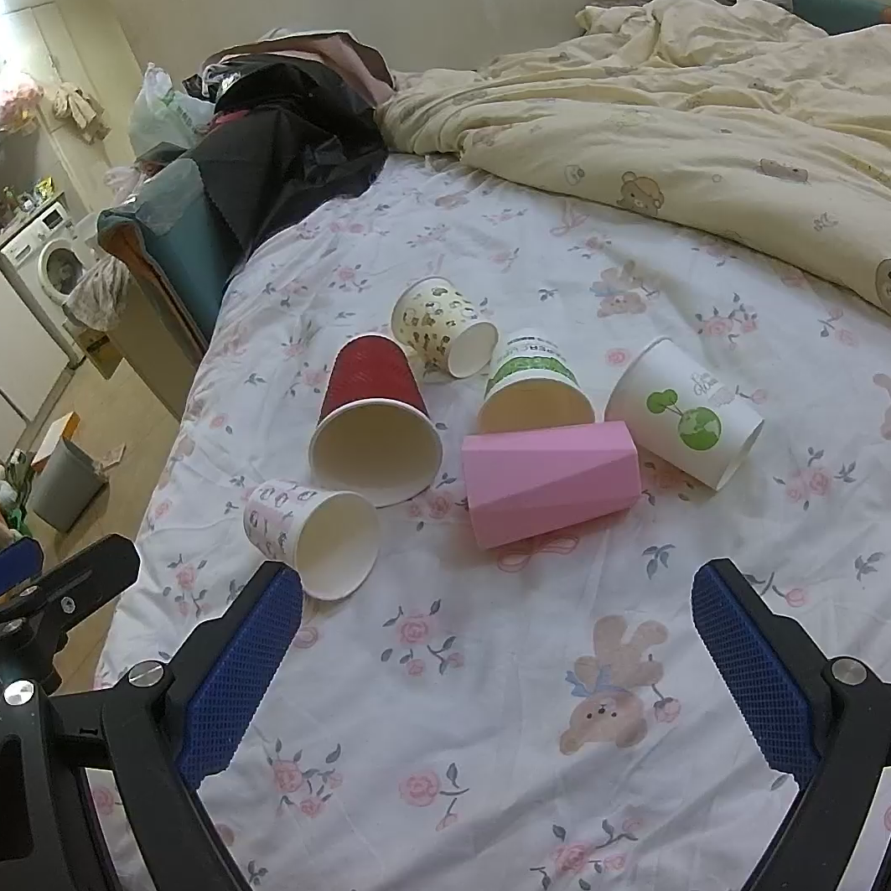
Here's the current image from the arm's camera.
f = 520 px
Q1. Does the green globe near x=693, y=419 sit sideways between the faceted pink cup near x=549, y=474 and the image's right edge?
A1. yes

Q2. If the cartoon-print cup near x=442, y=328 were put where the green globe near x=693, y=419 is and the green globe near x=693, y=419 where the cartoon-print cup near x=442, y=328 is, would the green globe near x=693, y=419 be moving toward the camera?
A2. no

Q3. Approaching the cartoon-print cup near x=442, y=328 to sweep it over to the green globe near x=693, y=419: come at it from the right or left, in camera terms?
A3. left

